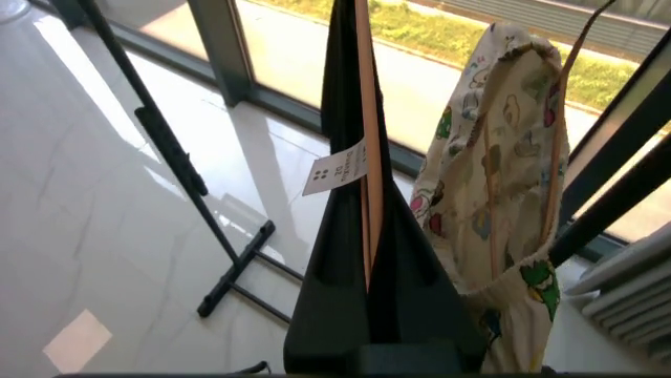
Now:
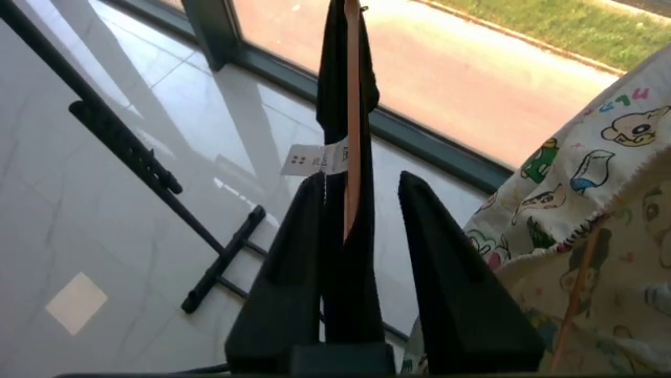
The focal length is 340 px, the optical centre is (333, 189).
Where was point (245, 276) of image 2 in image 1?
[257, 283]
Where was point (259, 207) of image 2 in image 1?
[269, 222]
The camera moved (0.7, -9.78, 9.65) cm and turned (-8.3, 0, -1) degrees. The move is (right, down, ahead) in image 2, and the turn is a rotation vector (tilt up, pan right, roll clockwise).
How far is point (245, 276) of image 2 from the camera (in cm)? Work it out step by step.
In image 1: (257, 283)
Lens distortion: small
Corrected for the turn = (257, 283) rotated by (8.3, 0, 1) degrees = (258, 230)
Shift in y = 230 − 276 = -46 px
Pixels from centre = 230 − 189 = 41 px
Depth = (focal length × move down − pixels from centre × move ahead) ÷ shift = (340 × (-9.78) − 41 × 9.65) ÷ (-46) = (-3325.2 − 395.65) ÷ (-46) = -3720.85 ÷ (-46) = 80.9 cm
